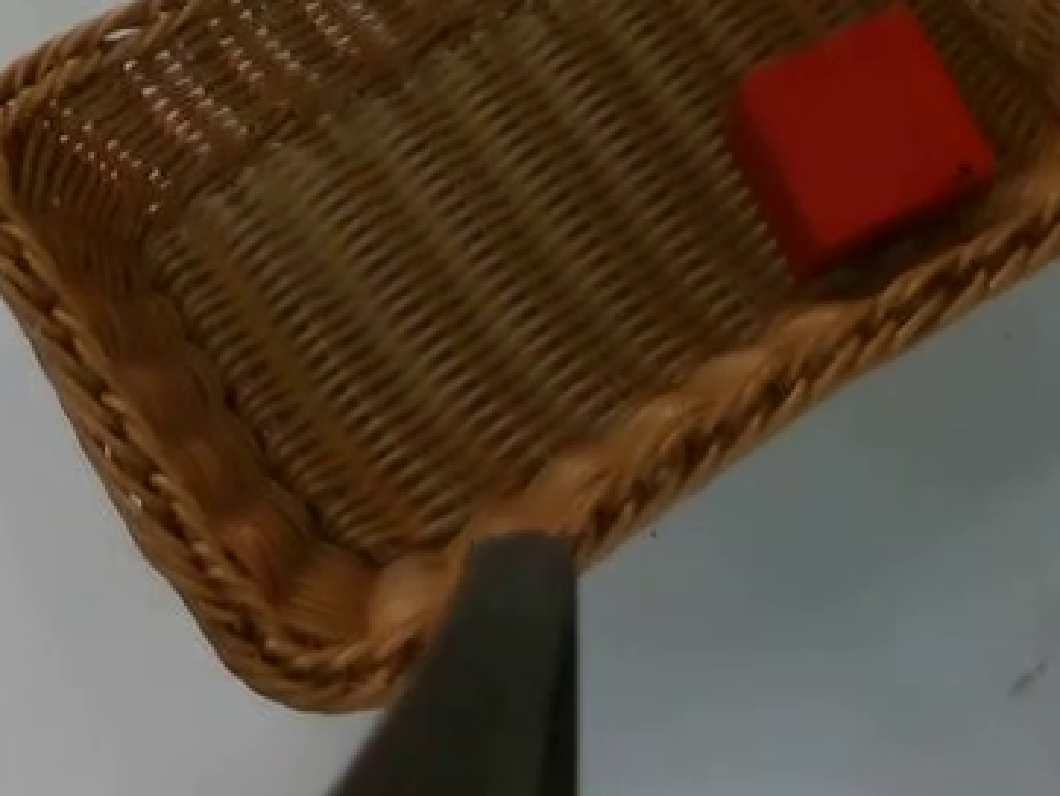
Operator: Which is the shorter object by length in real life, the red cube @ (x=856, y=139) or the basket @ (x=382, y=256)?
Robot: The red cube
Operator: Does the red cube @ (x=856, y=139) need to be pushed right or left to be horizontally centred in the photo?
Robot: Left
Operator: The red cube @ (x=856, y=139) stays put; if you carried the basket @ (x=382, y=256) there, would you move it right or left across the image?
Robot: Right
